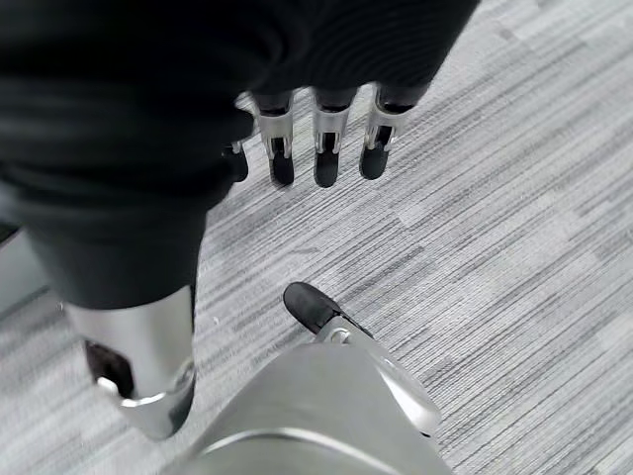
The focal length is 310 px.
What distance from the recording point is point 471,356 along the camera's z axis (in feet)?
1.695

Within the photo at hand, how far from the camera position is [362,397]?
20.3 cm

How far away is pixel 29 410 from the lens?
0.543 m

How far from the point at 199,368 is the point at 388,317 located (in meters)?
0.338

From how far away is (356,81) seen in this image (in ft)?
0.289

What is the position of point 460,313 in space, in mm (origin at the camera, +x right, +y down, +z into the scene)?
(271, 103, 528)

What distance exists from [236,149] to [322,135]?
5.3 cm

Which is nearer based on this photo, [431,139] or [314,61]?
[314,61]

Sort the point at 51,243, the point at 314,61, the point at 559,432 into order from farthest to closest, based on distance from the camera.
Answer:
1. the point at 559,432
2. the point at 314,61
3. the point at 51,243

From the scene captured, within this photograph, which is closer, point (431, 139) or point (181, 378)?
point (181, 378)

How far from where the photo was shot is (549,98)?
1.921 ft

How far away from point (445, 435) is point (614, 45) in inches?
32.07

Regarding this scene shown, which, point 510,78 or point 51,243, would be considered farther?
point 510,78

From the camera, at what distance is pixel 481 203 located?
21.96 inches

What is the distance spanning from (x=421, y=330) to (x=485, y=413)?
0.161 meters

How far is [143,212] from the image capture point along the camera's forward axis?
0.171 feet

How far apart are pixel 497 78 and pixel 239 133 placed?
732 mm

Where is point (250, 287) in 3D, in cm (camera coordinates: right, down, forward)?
(-9.0, 6.3, 56.1)

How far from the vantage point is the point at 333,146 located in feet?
0.583

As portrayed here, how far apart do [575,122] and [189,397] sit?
0.777m

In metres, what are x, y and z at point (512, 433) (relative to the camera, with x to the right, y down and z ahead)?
(0.340, 0.291, 0.495)

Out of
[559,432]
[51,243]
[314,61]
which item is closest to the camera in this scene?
[51,243]

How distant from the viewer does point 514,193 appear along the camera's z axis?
0.556 m
